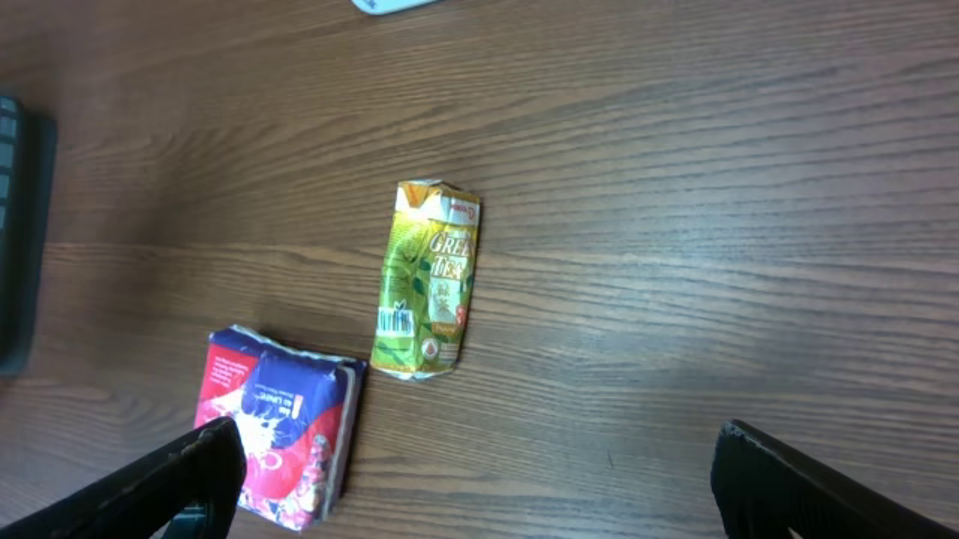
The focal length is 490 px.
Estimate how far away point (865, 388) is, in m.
0.273
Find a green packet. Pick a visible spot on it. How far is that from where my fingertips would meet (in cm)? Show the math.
Where the fingertips would meet: pixel (473, 445), depth ≈ 9.5 cm
Green packet: pixel (430, 249), depth ≈ 33.6 cm
Forward = object depth − fingertip depth = 33.6 − 9.5 = 24.1 cm
Right of the fingertips ≈ -3.0 cm
Down from the fingertips ≈ -4.7 cm
Total distance = √(forward² + right² + down²) = √(24.1² + (-3.0)² + (-4.7)²) = 24.7 cm
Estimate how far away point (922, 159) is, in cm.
27.5
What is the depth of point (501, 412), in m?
0.354
